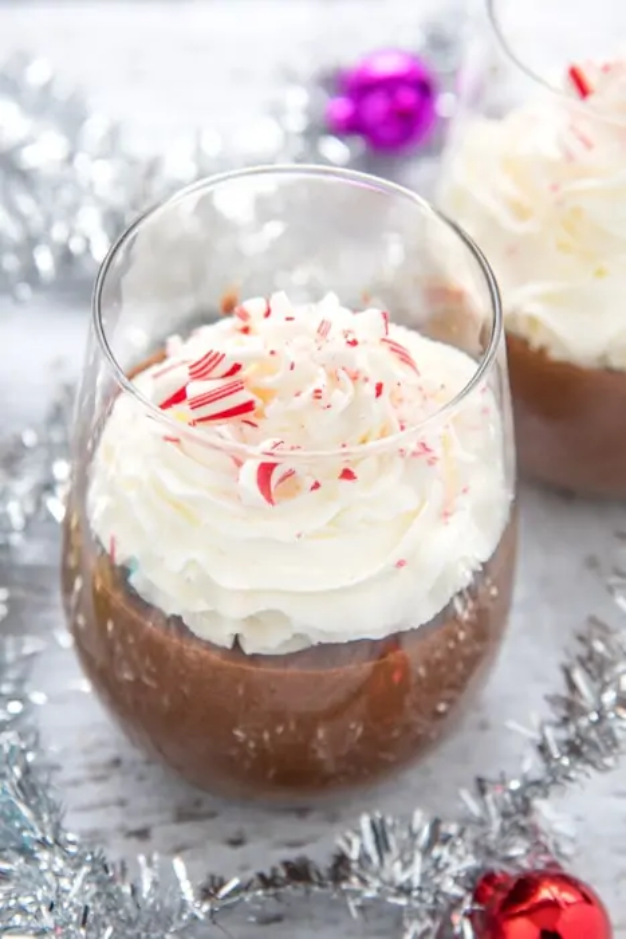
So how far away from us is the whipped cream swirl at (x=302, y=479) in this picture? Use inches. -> 16.6 in
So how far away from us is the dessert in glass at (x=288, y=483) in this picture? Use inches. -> 16.6 in
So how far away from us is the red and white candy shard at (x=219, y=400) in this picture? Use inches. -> 17.0 in
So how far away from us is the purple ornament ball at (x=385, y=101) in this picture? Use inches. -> 24.6 in
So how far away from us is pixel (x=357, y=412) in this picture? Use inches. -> 17.1 in
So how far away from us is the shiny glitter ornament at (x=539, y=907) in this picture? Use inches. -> 17.5 in
